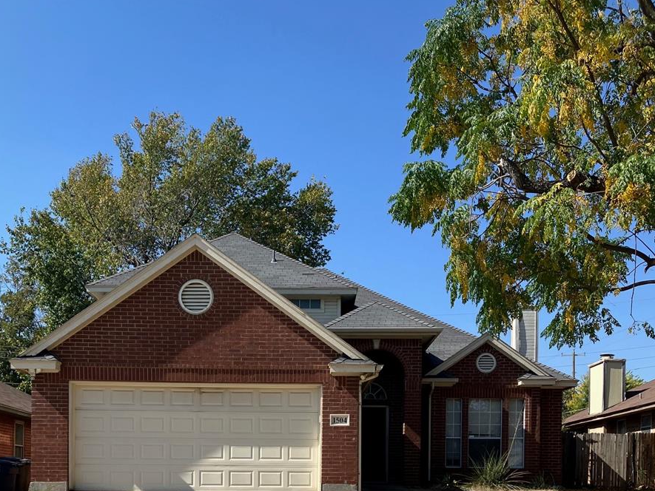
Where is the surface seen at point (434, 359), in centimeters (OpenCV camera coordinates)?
(297, 319, 2300)

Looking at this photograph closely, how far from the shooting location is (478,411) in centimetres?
2219

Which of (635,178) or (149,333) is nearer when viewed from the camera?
(635,178)

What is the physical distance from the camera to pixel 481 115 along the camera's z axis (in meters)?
15.3

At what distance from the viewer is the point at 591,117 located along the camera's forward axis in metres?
13.7

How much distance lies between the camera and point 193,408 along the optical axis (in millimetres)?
16702

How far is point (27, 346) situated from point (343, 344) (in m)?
36.6

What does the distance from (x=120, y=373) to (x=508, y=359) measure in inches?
419

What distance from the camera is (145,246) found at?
42.2 metres

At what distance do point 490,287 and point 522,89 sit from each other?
3903mm

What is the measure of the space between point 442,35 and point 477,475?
11551 millimetres

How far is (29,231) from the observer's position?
3995 centimetres

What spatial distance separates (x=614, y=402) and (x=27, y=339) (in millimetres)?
34720

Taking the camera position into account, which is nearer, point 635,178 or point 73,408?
point 635,178

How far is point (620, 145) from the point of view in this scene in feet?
48.5

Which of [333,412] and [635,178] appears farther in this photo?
[333,412]

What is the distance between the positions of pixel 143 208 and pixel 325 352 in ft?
88.8

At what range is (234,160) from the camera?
42898 mm

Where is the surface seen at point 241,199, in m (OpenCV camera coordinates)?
(-4.55, -2.45, 43.44)

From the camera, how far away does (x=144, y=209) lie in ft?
137

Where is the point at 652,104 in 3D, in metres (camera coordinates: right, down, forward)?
(5.83, -2.53, 14.86)
